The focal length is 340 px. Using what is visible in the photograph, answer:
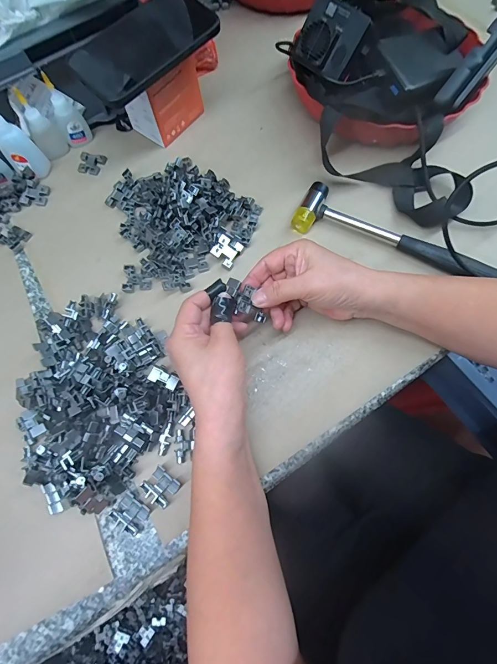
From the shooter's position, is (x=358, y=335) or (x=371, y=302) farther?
(x=358, y=335)

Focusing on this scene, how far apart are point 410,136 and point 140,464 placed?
0.471 meters

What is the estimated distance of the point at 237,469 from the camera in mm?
268

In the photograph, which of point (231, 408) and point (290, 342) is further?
point (290, 342)

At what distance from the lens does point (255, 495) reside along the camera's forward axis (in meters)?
0.279

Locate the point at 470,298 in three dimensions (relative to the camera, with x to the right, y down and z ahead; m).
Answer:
(0.197, -0.030, 0.299)

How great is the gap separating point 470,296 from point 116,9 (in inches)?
19.46

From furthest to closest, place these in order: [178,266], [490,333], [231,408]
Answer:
1. [178,266]
2. [490,333]
3. [231,408]

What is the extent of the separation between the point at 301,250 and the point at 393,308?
0.100m

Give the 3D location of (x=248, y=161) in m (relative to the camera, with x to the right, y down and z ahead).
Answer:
(0.000, -0.225, 0.444)

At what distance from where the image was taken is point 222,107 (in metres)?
0.485

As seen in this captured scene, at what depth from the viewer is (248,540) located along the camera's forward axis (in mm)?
260

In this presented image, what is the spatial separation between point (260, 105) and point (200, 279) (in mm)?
288

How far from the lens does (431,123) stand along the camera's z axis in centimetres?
38.0

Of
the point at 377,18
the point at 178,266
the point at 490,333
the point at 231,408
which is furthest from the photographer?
the point at 377,18

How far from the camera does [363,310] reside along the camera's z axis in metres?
0.316

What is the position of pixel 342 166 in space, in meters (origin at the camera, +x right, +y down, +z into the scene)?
(0.131, -0.230, 0.467)

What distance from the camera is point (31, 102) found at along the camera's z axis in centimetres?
41.0

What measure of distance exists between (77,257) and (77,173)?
5.29 inches

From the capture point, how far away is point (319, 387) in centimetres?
33.6

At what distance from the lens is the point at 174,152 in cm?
45.1

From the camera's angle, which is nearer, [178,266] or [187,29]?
[178,266]

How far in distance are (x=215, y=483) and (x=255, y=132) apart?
1.452 ft
